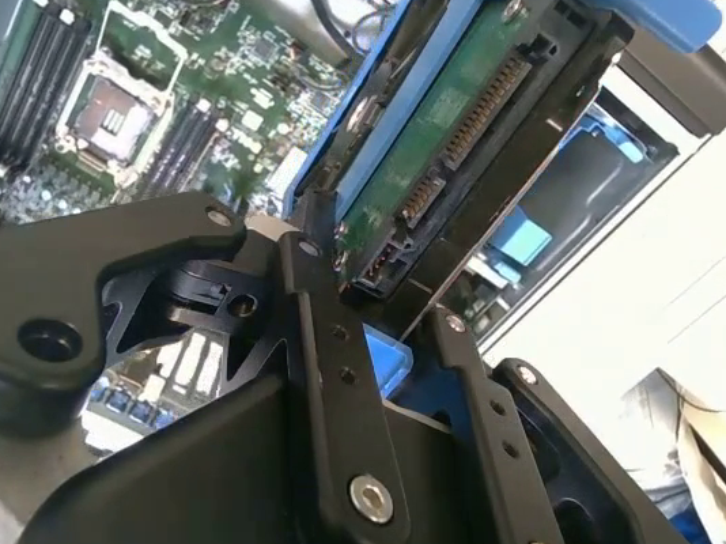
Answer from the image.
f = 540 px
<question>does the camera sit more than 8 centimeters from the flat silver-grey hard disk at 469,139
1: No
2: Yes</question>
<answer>2</answer>
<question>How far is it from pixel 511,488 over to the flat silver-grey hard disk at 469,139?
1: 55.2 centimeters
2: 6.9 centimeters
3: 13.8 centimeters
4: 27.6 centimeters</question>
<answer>2</answer>
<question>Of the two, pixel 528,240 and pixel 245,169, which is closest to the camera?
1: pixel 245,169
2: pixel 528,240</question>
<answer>2</answer>
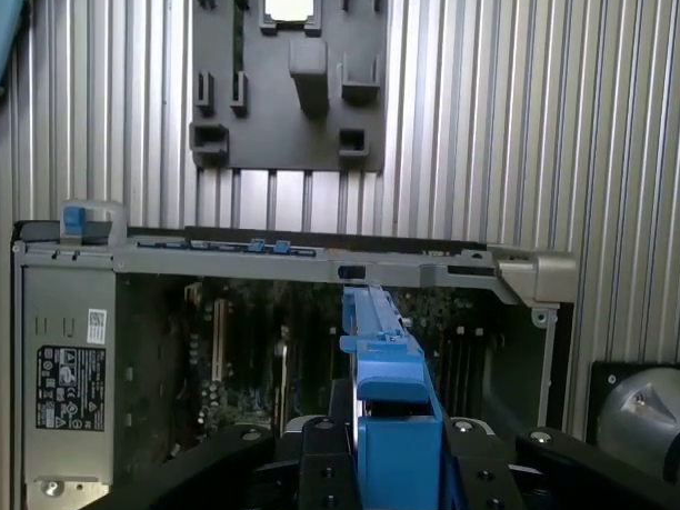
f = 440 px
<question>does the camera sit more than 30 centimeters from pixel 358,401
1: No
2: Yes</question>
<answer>1</answer>
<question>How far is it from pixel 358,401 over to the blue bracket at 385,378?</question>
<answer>1.0 centimeters</answer>
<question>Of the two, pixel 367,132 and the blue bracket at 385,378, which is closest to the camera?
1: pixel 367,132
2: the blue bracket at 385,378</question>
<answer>2</answer>
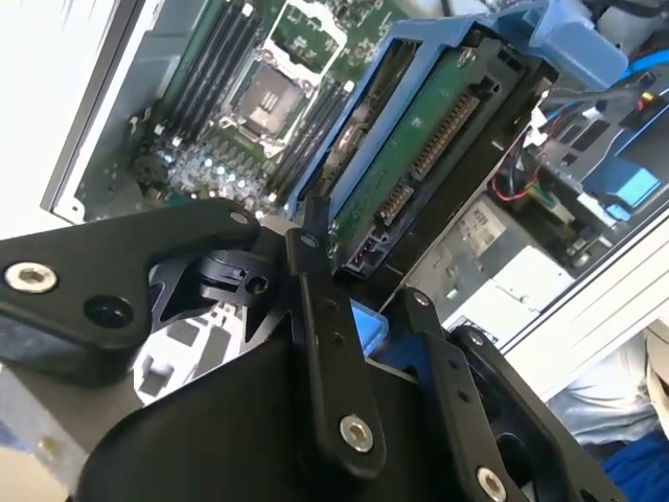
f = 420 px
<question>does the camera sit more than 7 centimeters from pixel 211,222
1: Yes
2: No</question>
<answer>1</answer>
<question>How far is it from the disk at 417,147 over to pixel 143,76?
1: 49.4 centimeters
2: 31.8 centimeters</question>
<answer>2</answer>
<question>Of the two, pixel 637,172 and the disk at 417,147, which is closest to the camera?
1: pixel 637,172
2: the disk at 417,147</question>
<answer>2</answer>
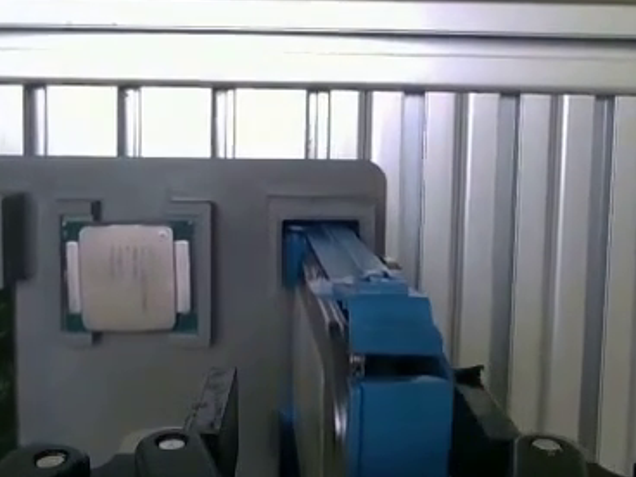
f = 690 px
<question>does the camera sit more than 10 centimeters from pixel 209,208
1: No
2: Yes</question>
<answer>2</answer>
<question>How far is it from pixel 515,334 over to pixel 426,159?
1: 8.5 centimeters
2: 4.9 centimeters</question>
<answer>1</answer>
